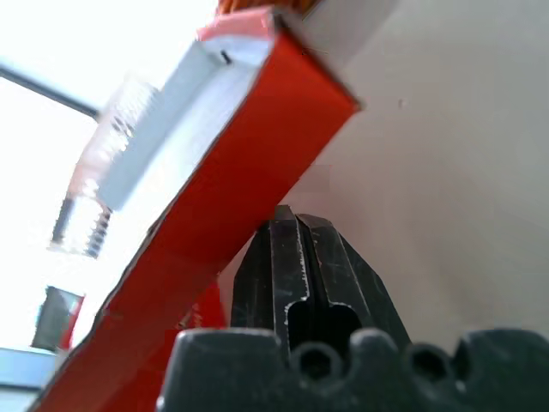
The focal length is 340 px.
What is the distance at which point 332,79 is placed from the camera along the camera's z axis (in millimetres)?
66

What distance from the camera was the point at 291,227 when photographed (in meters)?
0.076

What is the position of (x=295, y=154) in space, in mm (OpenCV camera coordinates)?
(5, -10, 69)

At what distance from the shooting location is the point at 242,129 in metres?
0.064

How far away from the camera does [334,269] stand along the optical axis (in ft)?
0.217

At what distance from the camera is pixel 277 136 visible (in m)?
0.066

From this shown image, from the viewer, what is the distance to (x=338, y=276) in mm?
65

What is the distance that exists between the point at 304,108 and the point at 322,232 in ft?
0.090

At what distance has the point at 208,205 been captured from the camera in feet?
0.228

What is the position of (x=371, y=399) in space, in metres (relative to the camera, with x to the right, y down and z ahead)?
(0.013, 0.026, 0.044)

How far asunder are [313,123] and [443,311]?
69mm

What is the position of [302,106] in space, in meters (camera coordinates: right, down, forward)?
(0.006, -0.019, 0.064)

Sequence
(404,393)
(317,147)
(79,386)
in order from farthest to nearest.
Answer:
(79,386), (317,147), (404,393)

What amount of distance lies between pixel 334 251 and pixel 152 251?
0.038m

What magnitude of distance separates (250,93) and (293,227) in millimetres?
30

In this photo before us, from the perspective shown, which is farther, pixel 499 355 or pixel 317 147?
pixel 317 147

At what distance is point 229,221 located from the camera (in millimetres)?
73

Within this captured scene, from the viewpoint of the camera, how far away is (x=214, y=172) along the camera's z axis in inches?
2.62

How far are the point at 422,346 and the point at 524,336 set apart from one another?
0.014 meters

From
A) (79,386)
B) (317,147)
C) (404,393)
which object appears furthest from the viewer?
(79,386)

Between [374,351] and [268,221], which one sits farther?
[268,221]

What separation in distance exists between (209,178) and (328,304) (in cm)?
3.3

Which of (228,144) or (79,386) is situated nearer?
(228,144)
